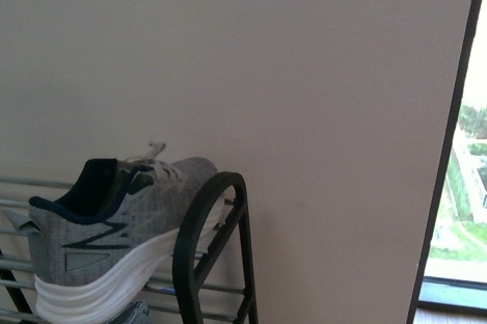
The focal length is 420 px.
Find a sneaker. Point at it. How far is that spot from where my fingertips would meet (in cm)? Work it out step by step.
Where the fingertips would meet: at (320, 316), depth ≈ 10.0 cm
Sneaker: at (99, 239), depth ≈ 34.8 cm
Ahead = object depth - fingertip depth = 34.8 - 10.0 = 24.8 cm
Right of the fingertips ≈ -16.7 cm
Down from the fingertips ≈ -0.9 cm
Straight-line distance = √(ahead² + right² + down²) = √(24.8² + (-16.7)² + (-0.9)²) = 29.9 cm
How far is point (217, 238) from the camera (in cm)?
46.7
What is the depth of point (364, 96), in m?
0.506
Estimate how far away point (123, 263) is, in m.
0.372
